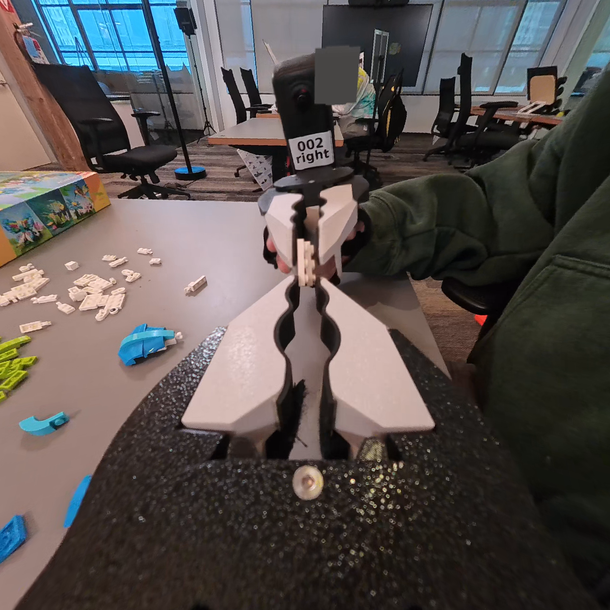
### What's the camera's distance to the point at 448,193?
The camera is 0.304 meters from the point at 448,193.

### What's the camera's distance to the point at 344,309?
The camera is 0.106 meters from the point at 344,309.

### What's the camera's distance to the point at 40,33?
The camera is 3.757 meters from the point at 40,33.

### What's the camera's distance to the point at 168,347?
The camera is 0.241 meters from the point at 168,347.

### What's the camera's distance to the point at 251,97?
The camera is 3.477 meters from the point at 251,97.

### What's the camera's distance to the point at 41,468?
The camera is 0.163 meters from the point at 41,468.

